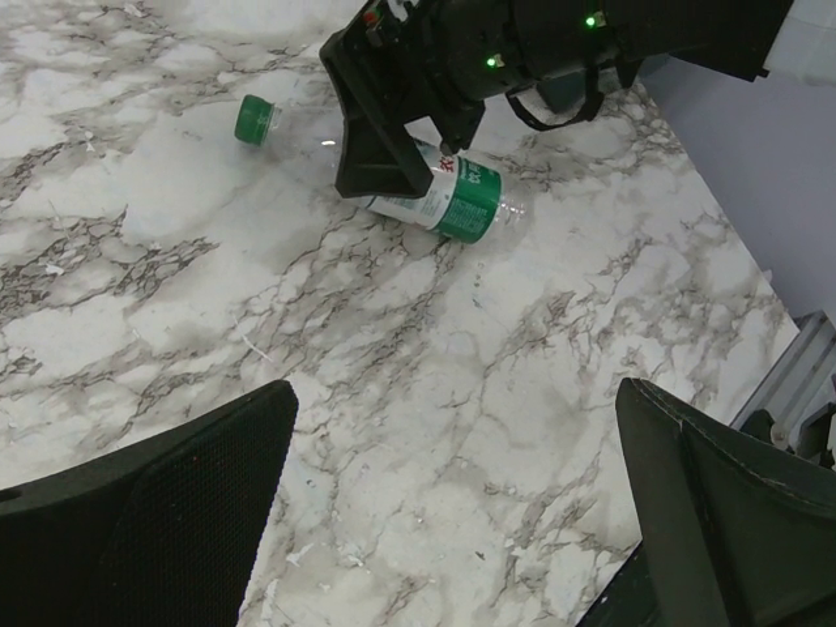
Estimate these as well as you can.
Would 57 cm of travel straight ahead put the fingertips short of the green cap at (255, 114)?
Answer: No
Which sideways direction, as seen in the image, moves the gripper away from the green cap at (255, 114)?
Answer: Right
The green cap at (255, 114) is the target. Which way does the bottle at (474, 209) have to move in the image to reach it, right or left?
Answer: Left
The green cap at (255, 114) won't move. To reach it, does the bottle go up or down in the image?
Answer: Up
